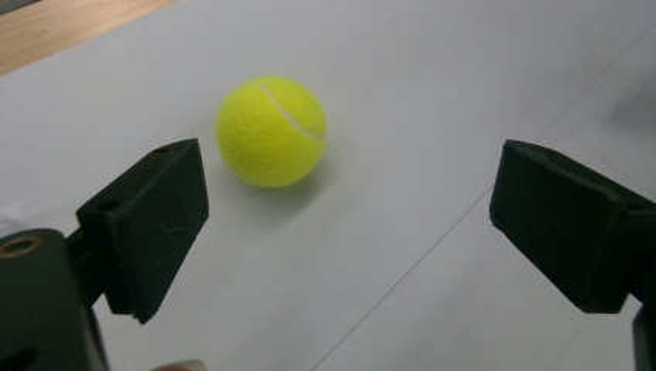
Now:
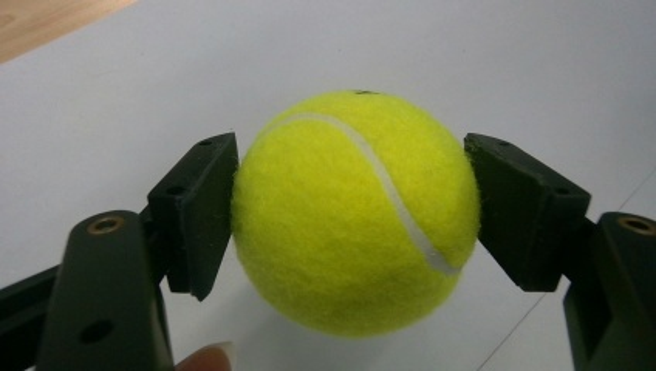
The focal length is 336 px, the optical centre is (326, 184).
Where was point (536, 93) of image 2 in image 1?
[457, 74]
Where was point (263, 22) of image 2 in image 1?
[242, 27]
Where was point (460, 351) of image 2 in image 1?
[396, 255]
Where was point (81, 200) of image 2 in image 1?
[98, 152]
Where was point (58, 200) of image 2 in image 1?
[79, 152]
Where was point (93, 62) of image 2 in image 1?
[109, 57]
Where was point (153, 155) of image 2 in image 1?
[155, 120]
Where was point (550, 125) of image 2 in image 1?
[468, 96]
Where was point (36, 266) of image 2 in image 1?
[62, 198]
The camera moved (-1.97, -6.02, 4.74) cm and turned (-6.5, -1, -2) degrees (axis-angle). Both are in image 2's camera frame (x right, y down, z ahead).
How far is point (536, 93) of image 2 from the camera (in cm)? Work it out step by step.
In image 1: (457, 74)
Lens distortion: small
Without the rotation = (457, 74) rotated by (6.5, 1, 2) degrees = (475, 34)
Disparity in x = 475 - 536 = -61 px
Pixels from centre = 475 - 326 = 149 px
Depth = (focal length · move right - pixels from centre · move ahead) / disparity = (336 · (-1.97) - 149 · 4.74) / (-61) = (-661.92 - 706.26) / (-61) = -1368.18 / (-61) = 22.4 cm
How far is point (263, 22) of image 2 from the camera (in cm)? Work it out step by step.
In image 1: (242, 27)
Lens distortion: small
Without the rotation = (242, 27) rotated by (6.5, 1, 2) degrees = (250, -24)
Disparity in y = -24 - 22 = -46 px
Pixels from centre = -24 - 184 = -208 px
Depth = (focal length · move down - pixels from centre · move ahead) / disparity = (336 · (-6.02) - (-208) · 4.74) / (-46) = (-2022.72 - (-985.92)) / (-46) = -1036.8 / (-46) = 22.5 cm
